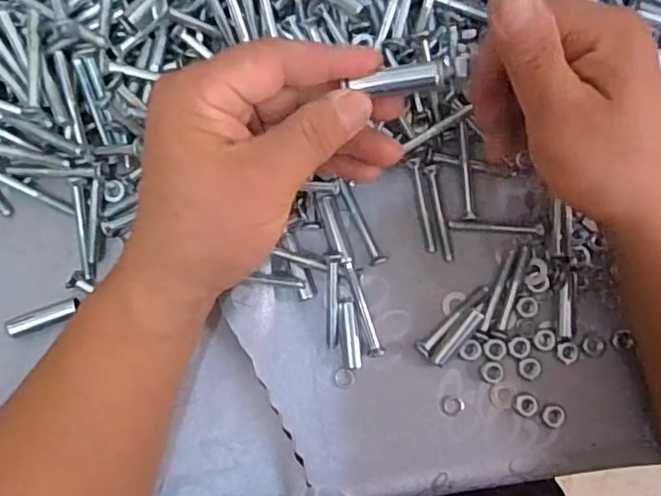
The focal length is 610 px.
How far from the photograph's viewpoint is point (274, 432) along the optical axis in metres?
0.341

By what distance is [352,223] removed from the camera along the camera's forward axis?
1.172ft

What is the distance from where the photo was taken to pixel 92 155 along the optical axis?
1.138ft

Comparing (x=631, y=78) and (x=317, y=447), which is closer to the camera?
(x=631, y=78)

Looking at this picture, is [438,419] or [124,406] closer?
[124,406]

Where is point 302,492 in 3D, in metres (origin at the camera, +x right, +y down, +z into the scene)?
(-0.016, 0.141, 0.338)

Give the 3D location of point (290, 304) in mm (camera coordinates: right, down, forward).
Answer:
(-23, 33, 350)

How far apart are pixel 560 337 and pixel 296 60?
0.216 m

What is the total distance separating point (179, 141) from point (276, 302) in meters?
0.127

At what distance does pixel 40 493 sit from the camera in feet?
0.855

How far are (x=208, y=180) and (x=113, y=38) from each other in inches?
5.78

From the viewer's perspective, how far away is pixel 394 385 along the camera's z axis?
349 millimetres

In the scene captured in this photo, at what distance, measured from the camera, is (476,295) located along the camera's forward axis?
35.1 cm

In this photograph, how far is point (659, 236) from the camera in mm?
265

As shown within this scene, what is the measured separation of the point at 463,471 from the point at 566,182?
0.595 feet

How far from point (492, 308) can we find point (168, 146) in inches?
7.97

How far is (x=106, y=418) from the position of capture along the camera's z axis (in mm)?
271

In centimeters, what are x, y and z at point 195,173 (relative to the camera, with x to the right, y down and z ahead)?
(-5.3, -2.9, 24.9)

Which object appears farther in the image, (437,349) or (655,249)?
(437,349)

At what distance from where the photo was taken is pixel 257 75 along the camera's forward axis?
0.845ft

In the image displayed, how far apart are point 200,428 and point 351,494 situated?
0.313 ft
